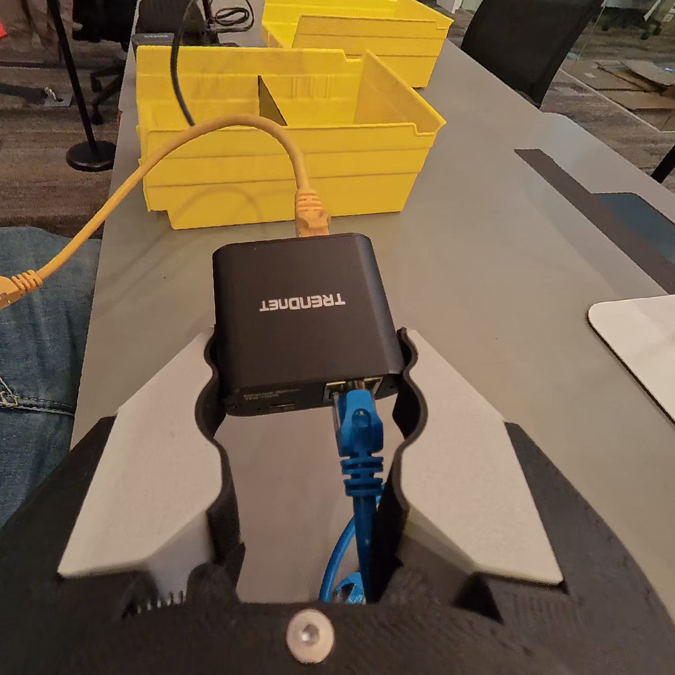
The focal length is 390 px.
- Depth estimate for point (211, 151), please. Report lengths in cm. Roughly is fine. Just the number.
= 36
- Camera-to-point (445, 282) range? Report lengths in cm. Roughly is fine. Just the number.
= 41
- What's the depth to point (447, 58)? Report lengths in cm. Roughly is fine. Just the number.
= 96
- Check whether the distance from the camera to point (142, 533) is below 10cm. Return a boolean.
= True
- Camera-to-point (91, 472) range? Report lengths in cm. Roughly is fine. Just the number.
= 7
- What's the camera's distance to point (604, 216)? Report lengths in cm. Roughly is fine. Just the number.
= 55
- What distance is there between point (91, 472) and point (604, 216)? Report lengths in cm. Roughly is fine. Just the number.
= 64
